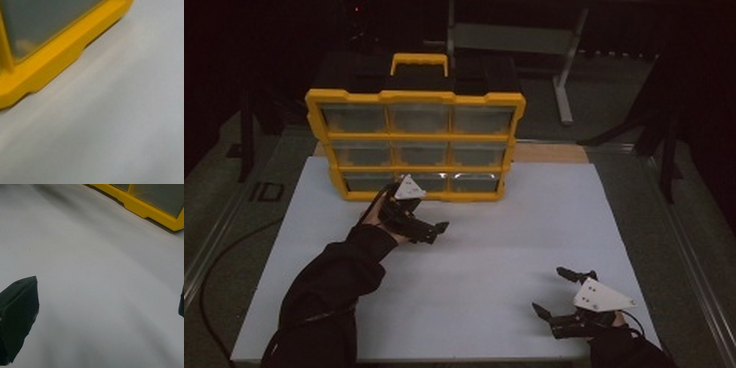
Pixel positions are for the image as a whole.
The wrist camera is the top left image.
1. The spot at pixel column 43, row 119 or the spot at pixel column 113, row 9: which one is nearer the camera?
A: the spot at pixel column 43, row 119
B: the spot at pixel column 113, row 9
A: the spot at pixel column 43, row 119
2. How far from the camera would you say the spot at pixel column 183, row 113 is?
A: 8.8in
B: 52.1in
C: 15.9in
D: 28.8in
A: 8.8in
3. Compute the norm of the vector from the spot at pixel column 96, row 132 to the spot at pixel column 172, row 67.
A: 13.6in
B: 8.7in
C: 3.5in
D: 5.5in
C: 3.5in
